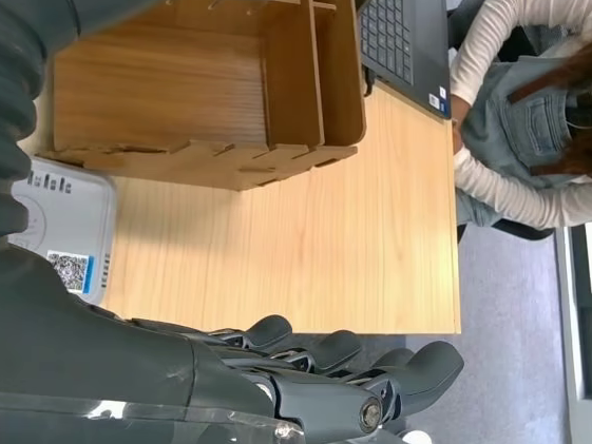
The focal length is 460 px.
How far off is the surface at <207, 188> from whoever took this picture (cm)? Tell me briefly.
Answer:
Looking through the camera, the surface at <207, 188> is about 38.1 centimetres away.
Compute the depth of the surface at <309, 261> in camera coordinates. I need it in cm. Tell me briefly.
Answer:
The z-distance from the camera to the surface at <309, 261> is 44.5 centimetres.
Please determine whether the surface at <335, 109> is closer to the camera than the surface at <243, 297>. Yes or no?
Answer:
yes
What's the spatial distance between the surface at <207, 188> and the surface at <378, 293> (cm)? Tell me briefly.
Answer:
The estimated distance from the surface at <378, 293> to the surface at <207, 188> is 23.4 centimetres.
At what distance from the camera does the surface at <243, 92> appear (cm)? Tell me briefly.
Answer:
The estimated depth of the surface at <243, 92> from the camera is 34.1 centimetres.
